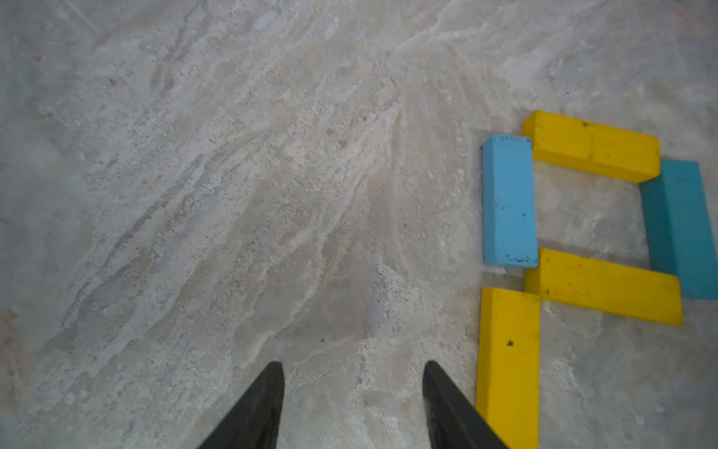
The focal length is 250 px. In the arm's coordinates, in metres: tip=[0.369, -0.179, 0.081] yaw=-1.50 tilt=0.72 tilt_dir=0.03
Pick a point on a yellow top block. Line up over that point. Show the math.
Yellow top block: pixel (572, 279)
Spot straight below the gripper: (350, 340)
Gap right in the image ≈ 0.141 m
Gap up in the image ≈ 0.034 m
Image right, in the arm's axes = (cos(yaw), sin(yaw)) = (cos(-1.50), sin(-1.50)) = (0.071, -0.997)
Image up, in the arm's axes = (-sin(yaw), cos(yaw)) = (0.997, 0.071)
Move = gap right × image right + gap up × image up = 0.141 × (0.071, -0.997) + 0.034 × (0.997, 0.071) = (0.044, -0.138) m
Target = tip + move = (0.369, -0.179) + (0.044, -0.138) = (0.413, -0.317) m
Distance to move = √(0.044² + (-0.138)²) = 0.145 m
Lined up to begin with (within 0.02 m)? 0.145 ≥ 0.02, so no
